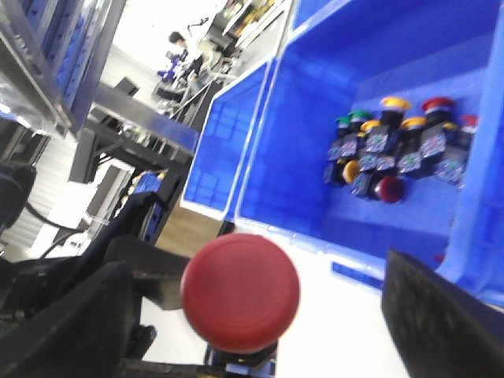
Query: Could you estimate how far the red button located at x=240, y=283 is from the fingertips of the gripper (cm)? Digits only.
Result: 0.7
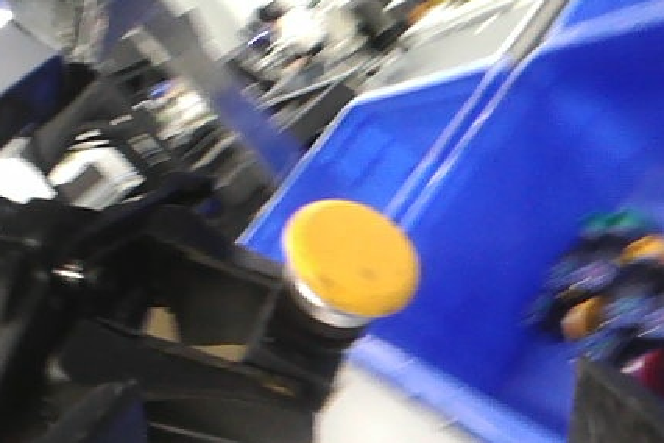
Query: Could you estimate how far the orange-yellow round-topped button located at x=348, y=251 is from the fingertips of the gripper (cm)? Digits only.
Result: 8.5
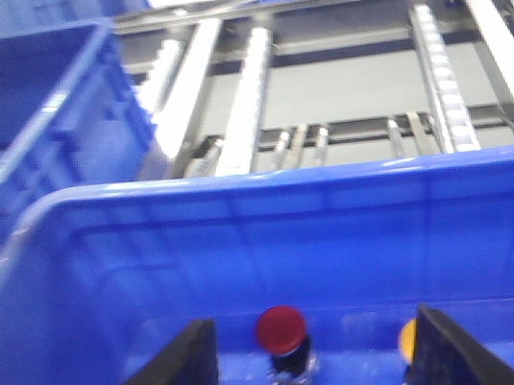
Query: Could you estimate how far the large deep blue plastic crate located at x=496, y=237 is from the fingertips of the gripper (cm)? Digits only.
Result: 27.8
